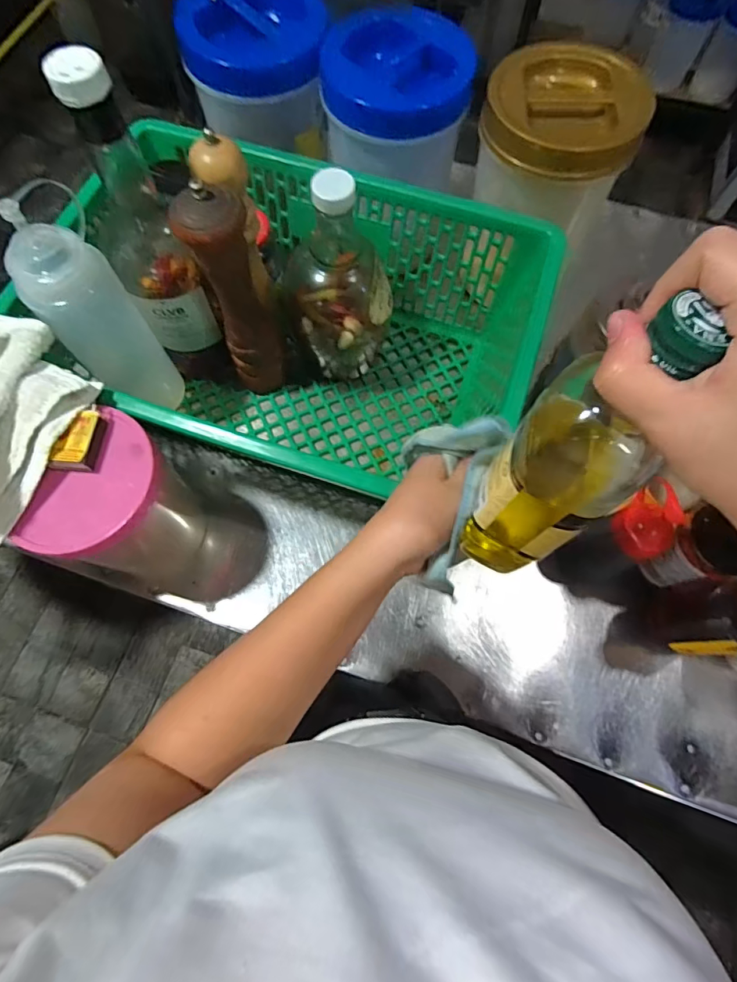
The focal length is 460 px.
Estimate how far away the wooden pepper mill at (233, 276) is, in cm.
50.1
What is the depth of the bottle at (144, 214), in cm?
47.6
